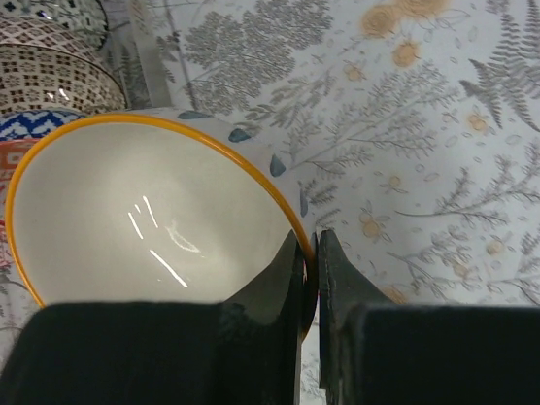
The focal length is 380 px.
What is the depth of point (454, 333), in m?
0.03
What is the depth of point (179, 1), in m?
0.38
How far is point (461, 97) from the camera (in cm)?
30.2
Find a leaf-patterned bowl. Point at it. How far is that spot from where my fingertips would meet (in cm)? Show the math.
Where the fingertips would meet: at (312, 239), depth ≈ 14.9 cm
Leaf-patterned bowl: at (167, 191), depth ≈ 15.6 cm
Forward = object depth - fingertip depth = 15.6 - 14.9 = 0.7 cm
Right of the fingertips ≈ -5.9 cm
Down from the fingertips ≈ -1.9 cm
Straight-line distance = √(forward² + right² + down²) = √(0.7² + (-5.9)² + (-1.9)²) = 6.2 cm
